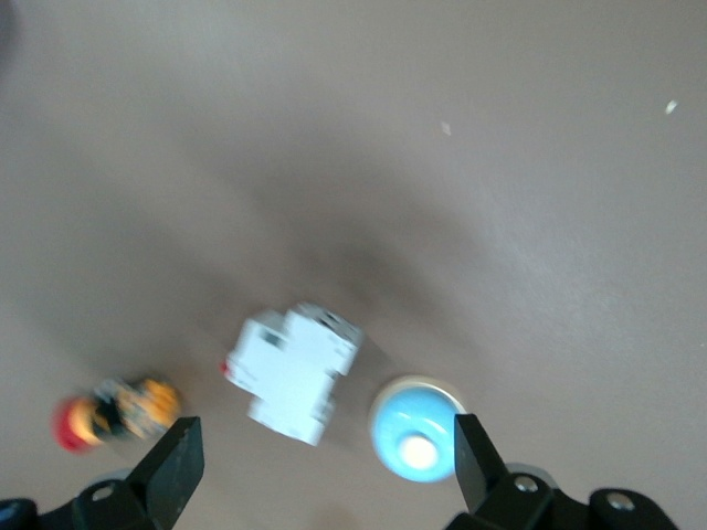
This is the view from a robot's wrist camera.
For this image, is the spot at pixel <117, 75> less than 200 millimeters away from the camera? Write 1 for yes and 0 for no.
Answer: 0
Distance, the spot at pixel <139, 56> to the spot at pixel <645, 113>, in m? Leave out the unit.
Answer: 0.330
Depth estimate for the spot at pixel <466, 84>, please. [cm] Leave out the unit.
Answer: 26.3
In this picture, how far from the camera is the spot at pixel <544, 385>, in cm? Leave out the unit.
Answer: 27.3
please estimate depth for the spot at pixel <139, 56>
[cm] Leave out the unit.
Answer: 29.8
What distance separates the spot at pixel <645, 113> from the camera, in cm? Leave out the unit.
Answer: 24.7
